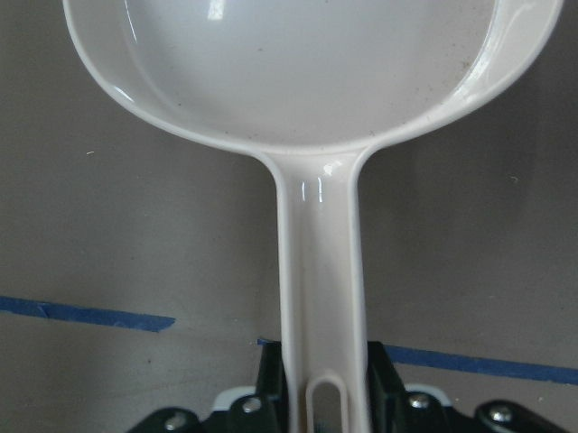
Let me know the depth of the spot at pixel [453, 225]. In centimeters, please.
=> It's 25 cm away.
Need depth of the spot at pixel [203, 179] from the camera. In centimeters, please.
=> The spot at pixel [203, 179] sits about 25 cm away.
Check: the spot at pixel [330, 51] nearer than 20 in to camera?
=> yes
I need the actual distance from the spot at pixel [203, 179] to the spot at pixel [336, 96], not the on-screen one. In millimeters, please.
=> ~93 mm
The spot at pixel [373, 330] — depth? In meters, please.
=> 0.26 m.
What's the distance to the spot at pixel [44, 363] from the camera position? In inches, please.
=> Maybe 10 in.
